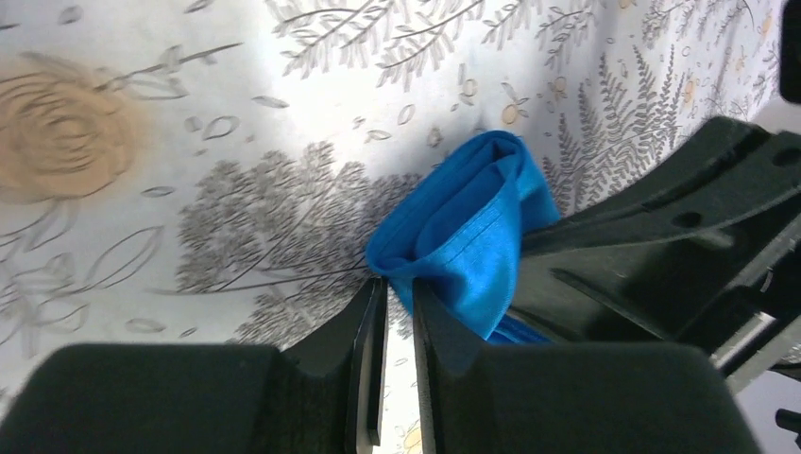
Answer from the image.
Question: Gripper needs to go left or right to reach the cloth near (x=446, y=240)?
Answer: To grasp the cloth near (x=446, y=240), the jaws have to slide right.

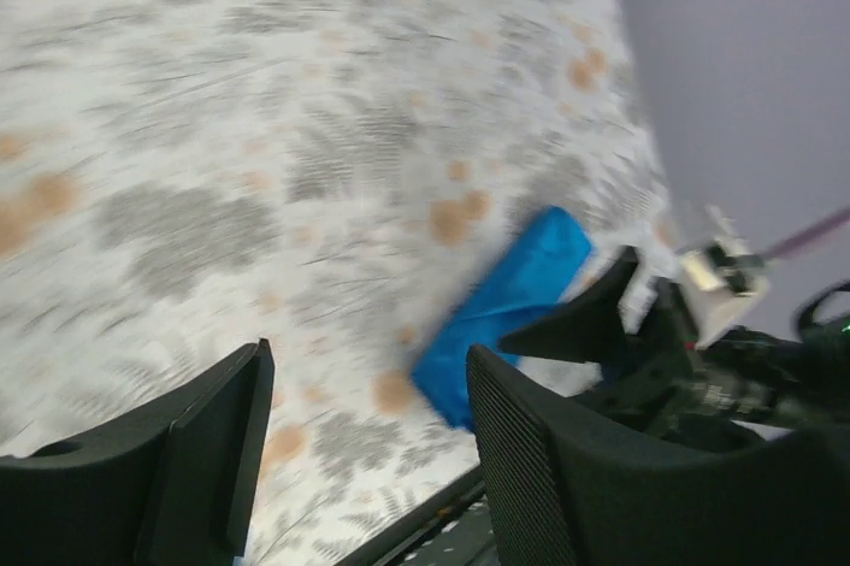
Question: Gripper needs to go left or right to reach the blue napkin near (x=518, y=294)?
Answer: To grasp the blue napkin, the jaws have to slide right.

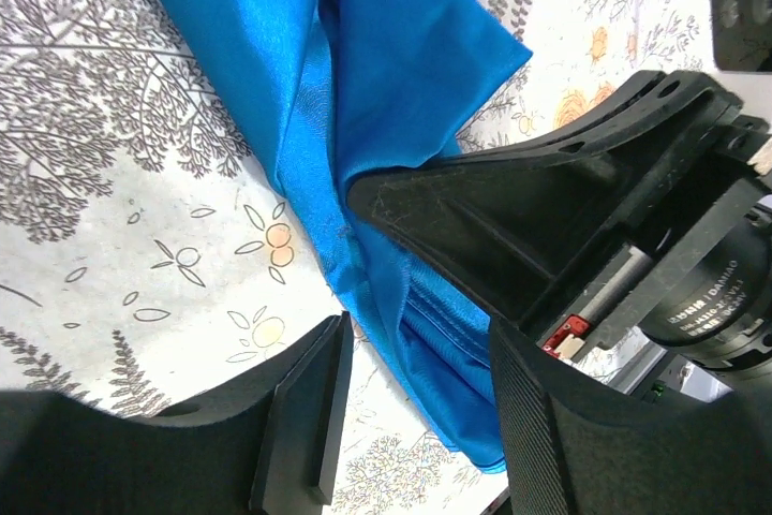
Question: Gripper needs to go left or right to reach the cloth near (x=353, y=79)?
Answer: To grasp the cloth near (x=353, y=79), the jaws have to slide left.

